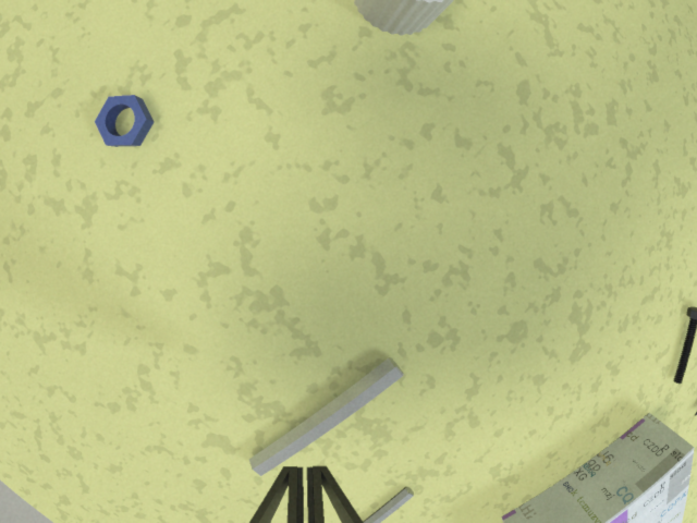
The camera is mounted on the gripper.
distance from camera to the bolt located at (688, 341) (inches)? About 6.6 in
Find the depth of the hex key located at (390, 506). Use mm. About 159 mm
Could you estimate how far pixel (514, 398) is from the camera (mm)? About 160 mm
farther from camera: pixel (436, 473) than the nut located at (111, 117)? Yes
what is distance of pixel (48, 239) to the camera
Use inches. About 4.8 in
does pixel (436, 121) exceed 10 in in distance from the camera No
